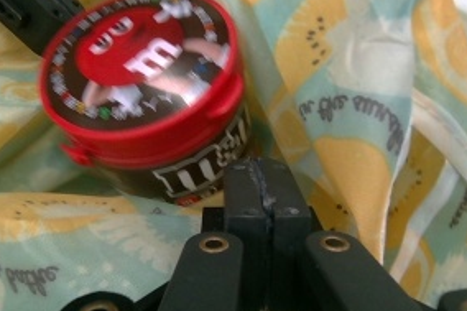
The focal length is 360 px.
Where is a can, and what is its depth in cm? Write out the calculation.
Pixel: (142, 86)
Opposite edges: (48, 114), (243, 85)
Size in pixels = √((243 - 48)² + (114 - 85)²) = 197 px
Physical size ≈ 5.8 cm
Distance = focal length · physical size / size in pixels = 360 · 5.8 / 197 = 10.6 cm
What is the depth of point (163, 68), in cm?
10.3
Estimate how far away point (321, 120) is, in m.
0.114
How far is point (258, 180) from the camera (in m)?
0.094
